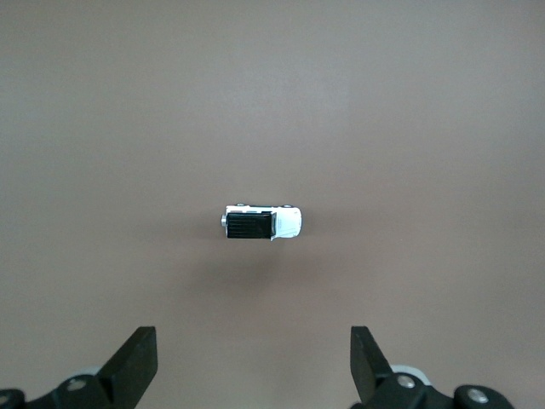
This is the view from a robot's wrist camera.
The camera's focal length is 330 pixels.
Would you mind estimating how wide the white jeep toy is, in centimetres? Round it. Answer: 5 centimetres.
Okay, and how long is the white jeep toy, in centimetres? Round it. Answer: 13 centimetres.
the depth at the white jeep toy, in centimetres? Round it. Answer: 52 centimetres.
